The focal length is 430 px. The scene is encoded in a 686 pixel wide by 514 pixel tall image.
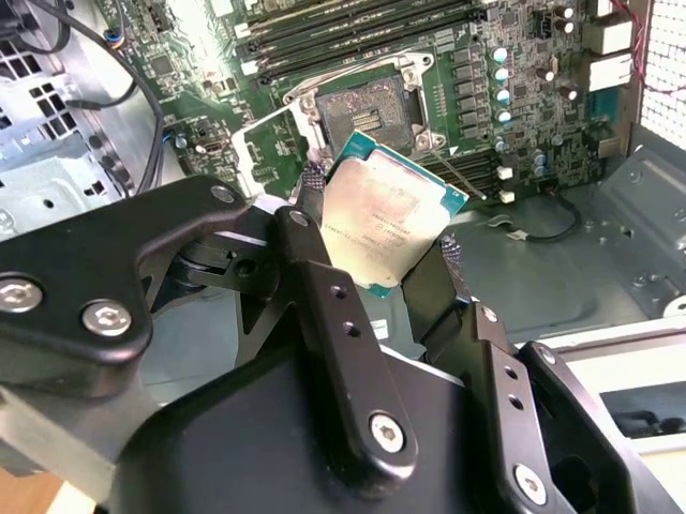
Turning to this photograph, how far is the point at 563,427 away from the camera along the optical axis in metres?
0.095

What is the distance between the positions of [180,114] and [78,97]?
0.079 m

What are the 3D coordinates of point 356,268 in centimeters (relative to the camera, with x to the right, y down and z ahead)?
(0.5, 0.5, 14.8)

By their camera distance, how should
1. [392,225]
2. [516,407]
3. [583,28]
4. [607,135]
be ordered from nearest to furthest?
[516,407] < [392,225] < [583,28] < [607,135]

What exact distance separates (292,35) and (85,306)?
248 millimetres

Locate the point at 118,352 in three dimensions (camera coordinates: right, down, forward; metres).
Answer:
(-0.032, 0.014, 0.060)

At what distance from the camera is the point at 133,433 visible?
0.061 meters

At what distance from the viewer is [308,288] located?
0.084 meters

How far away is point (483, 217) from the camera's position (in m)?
0.331

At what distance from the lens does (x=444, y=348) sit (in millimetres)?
115

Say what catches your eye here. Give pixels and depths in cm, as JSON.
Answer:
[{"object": "cpu", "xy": [388, 217], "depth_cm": 13.9}]

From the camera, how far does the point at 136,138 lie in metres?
0.324

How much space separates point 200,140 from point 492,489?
0.979 ft

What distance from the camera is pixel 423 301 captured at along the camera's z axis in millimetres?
136

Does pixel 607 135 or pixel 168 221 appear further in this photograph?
pixel 607 135

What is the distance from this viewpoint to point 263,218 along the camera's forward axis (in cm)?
11.3

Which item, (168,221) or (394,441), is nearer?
(394,441)

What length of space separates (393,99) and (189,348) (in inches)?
8.68
